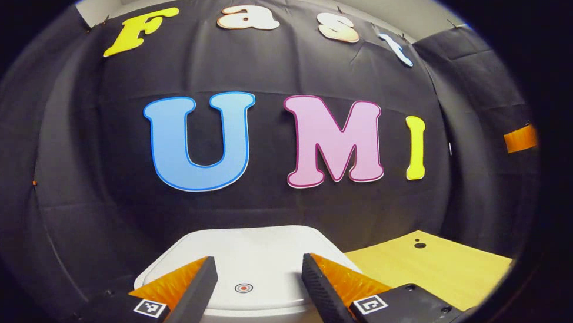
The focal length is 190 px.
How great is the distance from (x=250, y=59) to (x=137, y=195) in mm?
590

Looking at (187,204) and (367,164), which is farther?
(367,164)

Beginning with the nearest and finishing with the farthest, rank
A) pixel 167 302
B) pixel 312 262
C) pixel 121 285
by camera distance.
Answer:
pixel 167 302
pixel 312 262
pixel 121 285

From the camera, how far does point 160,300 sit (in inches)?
2.19

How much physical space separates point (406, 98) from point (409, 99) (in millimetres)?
23

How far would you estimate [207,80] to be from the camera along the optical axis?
468 mm

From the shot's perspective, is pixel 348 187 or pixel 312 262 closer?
pixel 312 262

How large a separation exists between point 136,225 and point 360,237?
2.663ft

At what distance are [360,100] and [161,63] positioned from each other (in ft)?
2.204

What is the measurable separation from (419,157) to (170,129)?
3.069 ft

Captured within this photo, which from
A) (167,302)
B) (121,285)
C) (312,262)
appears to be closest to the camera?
(167,302)

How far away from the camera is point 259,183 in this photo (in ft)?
1.729

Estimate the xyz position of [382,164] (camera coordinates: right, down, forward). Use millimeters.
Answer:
(351, 6, 624)

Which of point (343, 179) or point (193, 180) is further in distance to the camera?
point (343, 179)

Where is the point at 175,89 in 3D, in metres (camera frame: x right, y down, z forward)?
(-0.313, -0.248, 0.442)

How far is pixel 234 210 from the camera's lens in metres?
0.514

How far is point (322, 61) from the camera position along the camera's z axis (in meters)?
0.556

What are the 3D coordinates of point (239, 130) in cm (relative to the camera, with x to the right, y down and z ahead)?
(-12.8, -9.8, 49.9)

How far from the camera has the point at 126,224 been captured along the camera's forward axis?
16.55 inches

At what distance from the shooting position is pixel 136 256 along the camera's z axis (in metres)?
0.429

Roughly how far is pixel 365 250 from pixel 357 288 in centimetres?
68.1

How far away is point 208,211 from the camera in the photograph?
494 millimetres

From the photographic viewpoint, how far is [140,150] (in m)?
0.427
